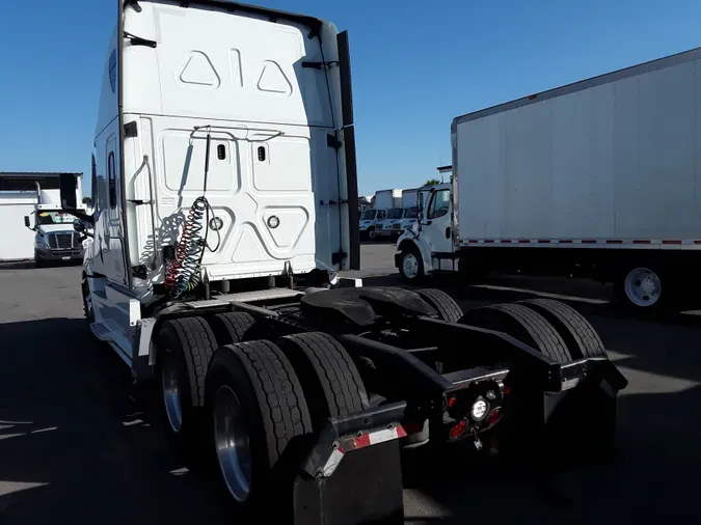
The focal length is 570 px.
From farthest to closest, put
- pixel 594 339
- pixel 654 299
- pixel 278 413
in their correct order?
pixel 654 299 > pixel 594 339 > pixel 278 413

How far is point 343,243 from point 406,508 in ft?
11.4

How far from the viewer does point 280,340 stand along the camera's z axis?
10.9 feet

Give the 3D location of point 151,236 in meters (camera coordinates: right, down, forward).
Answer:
(-1.85, -0.25, 5.26)

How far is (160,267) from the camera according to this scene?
17.5 ft

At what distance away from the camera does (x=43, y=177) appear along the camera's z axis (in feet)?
109

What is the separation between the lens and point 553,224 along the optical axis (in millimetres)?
10805

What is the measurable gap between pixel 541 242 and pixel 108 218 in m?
8.02

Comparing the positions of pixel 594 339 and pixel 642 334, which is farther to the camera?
pixel 642 334

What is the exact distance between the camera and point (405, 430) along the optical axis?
2.95 meters

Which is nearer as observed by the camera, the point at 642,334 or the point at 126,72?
the point at 126,72

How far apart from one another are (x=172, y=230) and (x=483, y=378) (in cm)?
339

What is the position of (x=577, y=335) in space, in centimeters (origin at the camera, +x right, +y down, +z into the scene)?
(156, 50, 389)

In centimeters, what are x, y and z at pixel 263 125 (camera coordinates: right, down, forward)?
(-88, -139, 573)

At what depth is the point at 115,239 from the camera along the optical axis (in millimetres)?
5824

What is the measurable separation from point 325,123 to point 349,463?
4.19 metres

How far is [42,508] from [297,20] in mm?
4932

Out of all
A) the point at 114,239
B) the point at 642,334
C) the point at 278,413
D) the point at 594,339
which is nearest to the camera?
the point at 278,413

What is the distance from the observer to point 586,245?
10211 mm

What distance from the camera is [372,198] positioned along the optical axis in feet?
180

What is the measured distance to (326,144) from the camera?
6133mm

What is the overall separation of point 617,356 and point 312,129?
14.4 feet

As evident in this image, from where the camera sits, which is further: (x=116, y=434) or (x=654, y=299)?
(x=654, y=299)
